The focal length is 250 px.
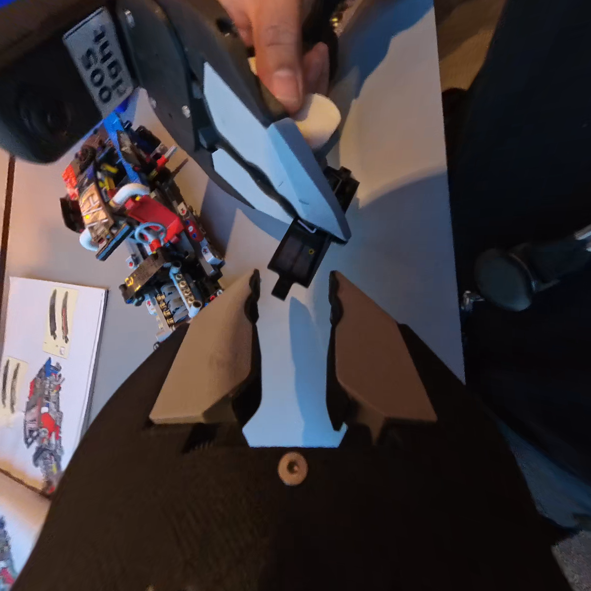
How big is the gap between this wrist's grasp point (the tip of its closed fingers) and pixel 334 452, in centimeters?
11.1

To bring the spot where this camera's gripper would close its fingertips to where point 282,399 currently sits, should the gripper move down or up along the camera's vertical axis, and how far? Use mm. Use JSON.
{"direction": "down", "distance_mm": 99}

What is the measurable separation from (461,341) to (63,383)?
416 millimetres

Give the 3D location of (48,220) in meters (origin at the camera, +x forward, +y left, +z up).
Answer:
(0.343, 0.341, 0.104)

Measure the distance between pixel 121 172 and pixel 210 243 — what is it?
0.407 ft

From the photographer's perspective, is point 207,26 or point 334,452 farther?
point 207,26

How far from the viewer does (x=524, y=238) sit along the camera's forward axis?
120mm

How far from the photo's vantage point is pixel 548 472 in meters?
0.18

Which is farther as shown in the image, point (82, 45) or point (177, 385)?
point (82, 45)

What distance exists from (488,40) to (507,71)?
3.577 ft

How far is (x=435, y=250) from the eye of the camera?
0.17m

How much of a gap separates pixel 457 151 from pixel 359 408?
0.18m

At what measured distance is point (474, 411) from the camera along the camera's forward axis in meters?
0.06

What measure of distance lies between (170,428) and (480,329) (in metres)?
0.18

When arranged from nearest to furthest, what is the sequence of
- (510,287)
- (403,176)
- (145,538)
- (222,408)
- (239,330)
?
(145,538) → (222,408) → (239,330) → (510,287) → (403,176)

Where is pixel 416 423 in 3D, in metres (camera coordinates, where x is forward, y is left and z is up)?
(0.062, -0.030, -0.032)

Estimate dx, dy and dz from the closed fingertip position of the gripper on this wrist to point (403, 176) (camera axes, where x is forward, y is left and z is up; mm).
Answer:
(31, -80, 73)

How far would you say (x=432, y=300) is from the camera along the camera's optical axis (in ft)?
0.56

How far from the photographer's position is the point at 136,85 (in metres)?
0.15

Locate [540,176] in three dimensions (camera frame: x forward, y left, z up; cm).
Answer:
(10.5, -10.4, 5.0)

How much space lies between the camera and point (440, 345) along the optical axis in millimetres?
166

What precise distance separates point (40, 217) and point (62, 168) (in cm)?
7.6

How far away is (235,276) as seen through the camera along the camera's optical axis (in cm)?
22.7

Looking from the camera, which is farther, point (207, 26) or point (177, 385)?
point (207, 26)

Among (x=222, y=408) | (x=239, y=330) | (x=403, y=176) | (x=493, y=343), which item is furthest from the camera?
(x=403, y=176)

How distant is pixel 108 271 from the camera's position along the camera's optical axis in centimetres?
29.0

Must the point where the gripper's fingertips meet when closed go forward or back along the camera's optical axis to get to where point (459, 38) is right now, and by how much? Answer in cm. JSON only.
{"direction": "forward", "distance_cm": 65.8}
